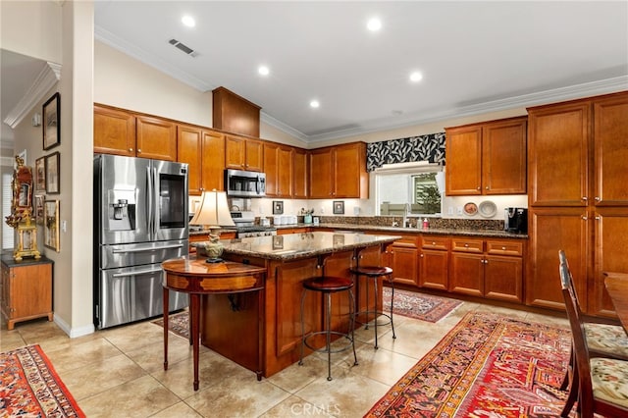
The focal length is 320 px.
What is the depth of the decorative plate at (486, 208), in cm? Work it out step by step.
Opposite edges: (478, 209), (497, 209)
Actual size ≈ 28.8 cm
Size in the image = 497 − 478 = 19 px
Distance = focal length × actual size / size in the image = 320 × 28.8 / 19 = 485.1 cm
